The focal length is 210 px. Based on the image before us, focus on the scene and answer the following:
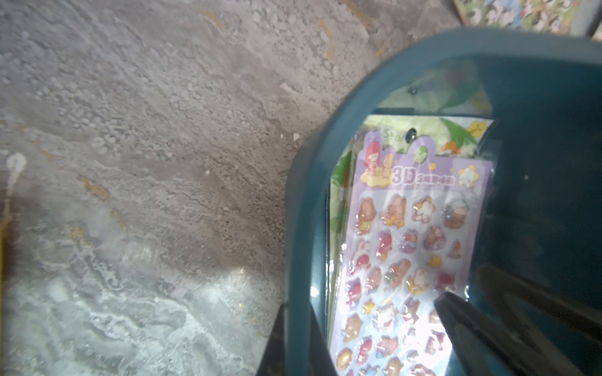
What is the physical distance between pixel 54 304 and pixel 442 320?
19.0 centimetres

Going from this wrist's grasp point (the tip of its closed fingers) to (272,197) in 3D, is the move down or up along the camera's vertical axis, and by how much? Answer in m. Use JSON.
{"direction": "up", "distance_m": 0.048}

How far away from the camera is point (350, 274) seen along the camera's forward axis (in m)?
0.122

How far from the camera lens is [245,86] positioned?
0.311ft

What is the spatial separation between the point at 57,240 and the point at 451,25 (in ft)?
0.718

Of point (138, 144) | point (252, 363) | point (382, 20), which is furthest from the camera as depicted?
point (252, 363)

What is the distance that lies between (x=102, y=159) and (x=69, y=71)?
30 millimetres

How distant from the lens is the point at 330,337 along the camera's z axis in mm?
128

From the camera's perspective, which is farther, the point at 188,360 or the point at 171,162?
the point at 188,360

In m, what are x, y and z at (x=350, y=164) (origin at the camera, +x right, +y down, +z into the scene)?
(0.028, -0.013, 0.108)

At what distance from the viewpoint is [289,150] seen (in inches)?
4.24

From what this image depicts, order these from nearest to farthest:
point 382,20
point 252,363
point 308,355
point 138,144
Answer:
point 308,355
point 138,144
point 382,20
point 252,363

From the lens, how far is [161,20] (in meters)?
0.081

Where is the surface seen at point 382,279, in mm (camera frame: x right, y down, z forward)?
(52, 48, 126)

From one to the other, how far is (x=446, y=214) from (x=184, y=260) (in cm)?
14.8

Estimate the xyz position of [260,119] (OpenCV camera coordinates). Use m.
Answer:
(-0.017, -0.032, 0.100)

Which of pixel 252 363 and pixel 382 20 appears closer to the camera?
pixel 382 20

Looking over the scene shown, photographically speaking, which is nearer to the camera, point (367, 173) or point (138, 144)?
point (138, 144)

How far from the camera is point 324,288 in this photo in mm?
122

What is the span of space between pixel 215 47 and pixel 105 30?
0.037 meters

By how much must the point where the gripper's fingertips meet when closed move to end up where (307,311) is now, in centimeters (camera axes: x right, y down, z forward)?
(0.4, -1.5, -2.8)

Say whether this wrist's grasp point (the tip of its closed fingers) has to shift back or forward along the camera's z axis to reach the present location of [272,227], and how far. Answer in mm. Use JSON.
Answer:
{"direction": "forward", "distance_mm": 19}

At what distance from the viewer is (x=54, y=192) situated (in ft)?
0.269

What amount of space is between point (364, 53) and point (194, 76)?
84 millimetres

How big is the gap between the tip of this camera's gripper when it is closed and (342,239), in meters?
0.043

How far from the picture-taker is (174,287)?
10.5cm

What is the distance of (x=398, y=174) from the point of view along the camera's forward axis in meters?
0.113
